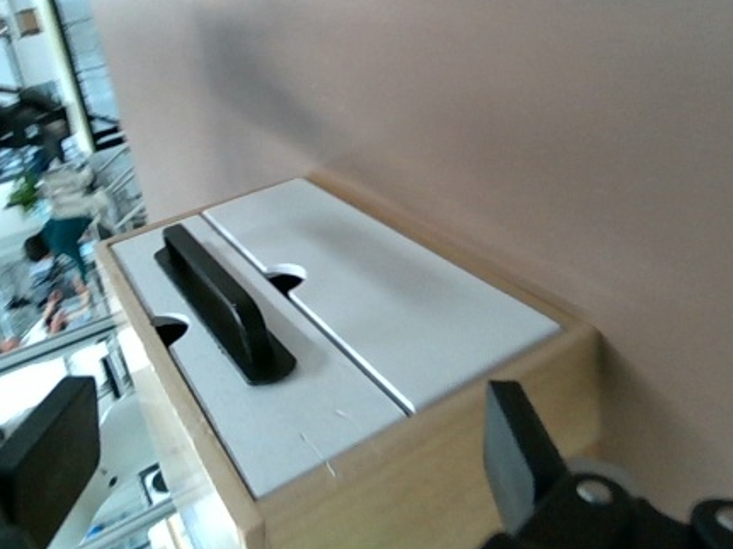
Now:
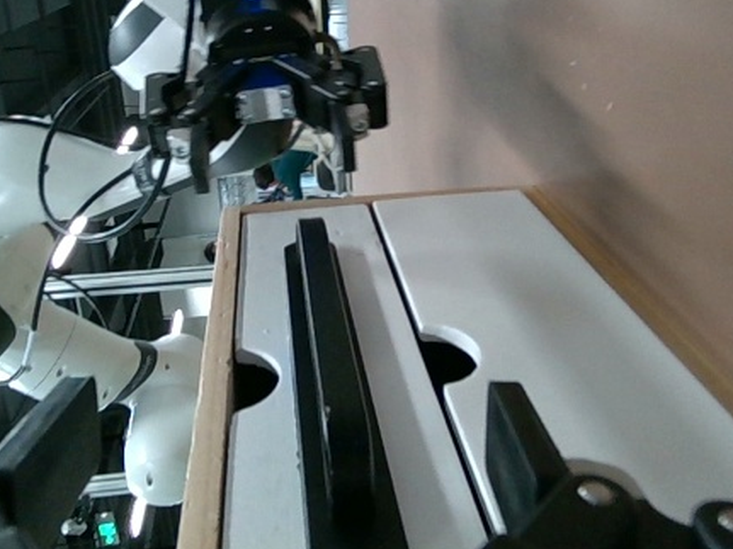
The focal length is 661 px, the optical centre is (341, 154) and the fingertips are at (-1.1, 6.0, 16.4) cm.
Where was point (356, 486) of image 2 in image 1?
[262, 340]
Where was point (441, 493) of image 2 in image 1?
[304, 335]
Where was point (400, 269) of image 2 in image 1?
[239, 243]
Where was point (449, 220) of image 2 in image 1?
[261, 207]
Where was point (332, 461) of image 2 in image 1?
[246, 329]
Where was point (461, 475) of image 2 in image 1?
[312, 325]
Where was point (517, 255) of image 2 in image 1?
[310, 215]
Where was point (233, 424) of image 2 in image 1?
[172, 350]
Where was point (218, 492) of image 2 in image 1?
[181, 378]
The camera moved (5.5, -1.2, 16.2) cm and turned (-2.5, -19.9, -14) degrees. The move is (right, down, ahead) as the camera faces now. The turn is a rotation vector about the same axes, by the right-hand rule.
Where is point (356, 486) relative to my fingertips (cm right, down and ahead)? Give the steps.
In image 1: (262, 340)
Lens distortion: small
With the camera's turn undone = (262, 340) rotated by (2.5, 19.9, 14) degrees = (452, 314)
Shift in y = 314 − 486 = -172 px
Pixels from centre = 314 − 154 = 160 px
Depth = (focal length × move down − pixels from centre × move ahead) ÷ shift = (661 × (-1.2) − 160 × 16.2) ÷ (-172) = (-793.2 − 2592) ÷ (-172) = -3385.2 ÷ (-172) = 19.7 cm
Right of the camera = (x − centre x) × depth ÷ focal length = (356 − 341) × 19.7 ÷ 661 = 0.4 cm
Down from the camera = (y − centre y) × depth ÷ focal length = (486 − 154) × 19.7 ÷ 661 = 9.9 cm
Offset = (right, down, depth) − fingertips = (0.4, 9.9, 19.7) − (-1.1, 6.0, 16.4) = (1.5, 3.9, 3.3) cm
If I closed now, would that point be between the fingertips? no
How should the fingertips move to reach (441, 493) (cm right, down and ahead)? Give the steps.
In image 1: (304, 335)
Lens distortion: small
With the camera's turn undone = (304, 335) rotated by (2.5, 19.9, 14) degrees = (495, 323)
Shift in y = 323 − 493 = -170 px
Pixels from centre = 323 − 154 = 169 px
Depth = (focal length × move down − pixels from centre × move ahead) ÷ shift = (661 × (-1.2) − 169 × 16.2) ÷ (-170) = (-793.2 − 2737.8) ÷ (-170) = -3531 ÷ (-170) = 20.8 cm
Right of the camera = (x − centre x) × depth ÷ focal length = (441 − 341) × 20.8 ÷ 661 = 3.1 cm
Down from the camera = (y − centre y) × depth ÷ focal length = (493 − 154) × 20.8 ÷ 661 = 10.7 cm
Offset = (right, down, depth) − fingertips = (3.1, 10.7, 20.8) − (-1.1, 6.0, 16.4) = (4.2, 4.7, 4.4) cm
If I closed now, would that point be between the fingertips? no
